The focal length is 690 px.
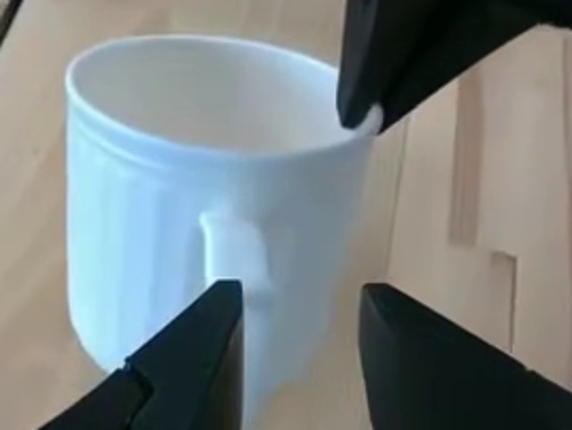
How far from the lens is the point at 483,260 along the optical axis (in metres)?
0.442

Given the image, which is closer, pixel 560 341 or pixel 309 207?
pixel 309 207

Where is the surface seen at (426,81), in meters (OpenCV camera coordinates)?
(0.038, -0.036, 0.189)

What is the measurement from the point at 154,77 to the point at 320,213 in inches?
2.78

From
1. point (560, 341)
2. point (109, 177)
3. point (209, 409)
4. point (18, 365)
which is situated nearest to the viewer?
point (209, 409)

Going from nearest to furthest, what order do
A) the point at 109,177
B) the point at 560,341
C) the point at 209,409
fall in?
1. the point at 209,409
2. the point at 109,177
3. the point at 560,341

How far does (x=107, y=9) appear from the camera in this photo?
33.9 cm

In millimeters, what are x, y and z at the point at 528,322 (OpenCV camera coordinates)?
(144, 64, 426)

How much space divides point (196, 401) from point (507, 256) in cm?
40.4

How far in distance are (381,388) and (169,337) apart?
0.030m

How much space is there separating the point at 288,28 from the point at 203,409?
29.0 centimetres

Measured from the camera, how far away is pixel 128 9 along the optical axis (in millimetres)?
339

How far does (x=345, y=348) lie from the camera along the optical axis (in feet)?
0.881

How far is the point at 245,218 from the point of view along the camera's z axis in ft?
0.567

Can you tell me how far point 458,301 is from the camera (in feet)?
1.415

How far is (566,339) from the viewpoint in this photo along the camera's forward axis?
1.386 ft

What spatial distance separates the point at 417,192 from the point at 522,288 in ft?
0.287

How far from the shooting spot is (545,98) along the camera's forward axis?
0.493 metres

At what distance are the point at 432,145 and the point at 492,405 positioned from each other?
42.0cm

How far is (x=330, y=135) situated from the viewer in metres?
0.214

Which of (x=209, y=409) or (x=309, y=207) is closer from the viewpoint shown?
(x=209, y=409)

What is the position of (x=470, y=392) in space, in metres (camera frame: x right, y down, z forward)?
(0.018, 0.018, 0.071)
